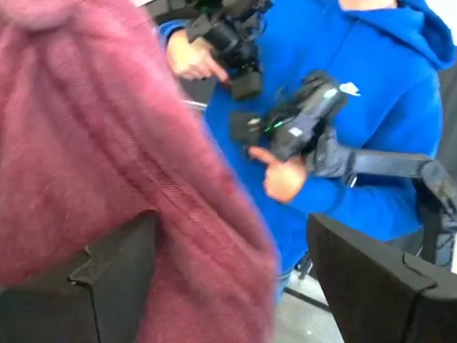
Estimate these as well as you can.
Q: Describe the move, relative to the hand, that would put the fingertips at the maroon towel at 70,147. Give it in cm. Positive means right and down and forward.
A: (-5.7, -2.9, 0.3)
